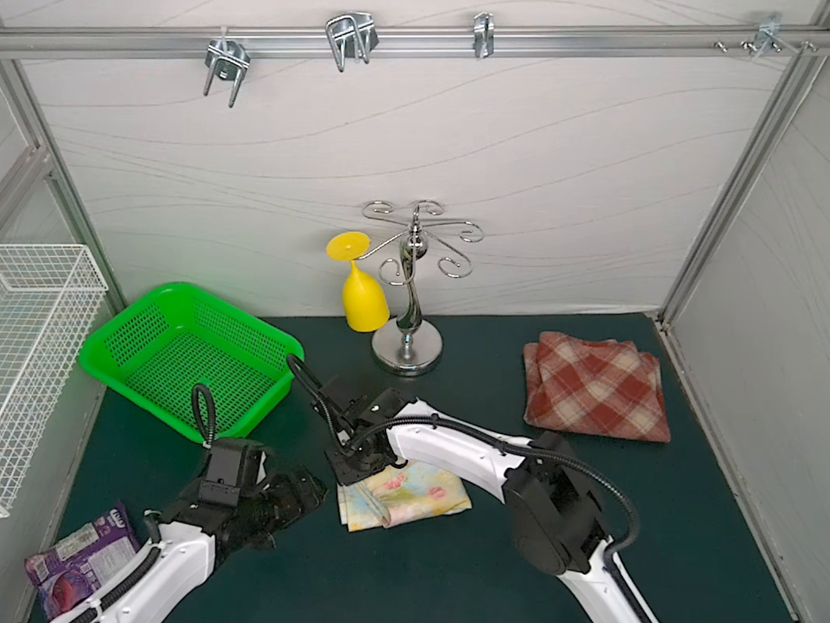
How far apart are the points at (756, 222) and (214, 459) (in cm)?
99.3
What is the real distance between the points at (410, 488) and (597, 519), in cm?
37.7
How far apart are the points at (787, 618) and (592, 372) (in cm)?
48.7
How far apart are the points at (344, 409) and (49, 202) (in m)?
0.670
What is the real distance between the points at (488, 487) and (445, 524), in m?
0.344
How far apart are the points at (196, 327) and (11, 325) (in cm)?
43.6
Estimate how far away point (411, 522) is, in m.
0.897
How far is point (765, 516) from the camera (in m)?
0.995
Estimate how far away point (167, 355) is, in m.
1.170
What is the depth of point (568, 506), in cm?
61.5
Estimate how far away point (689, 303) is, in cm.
122.5
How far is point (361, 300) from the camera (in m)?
1.032
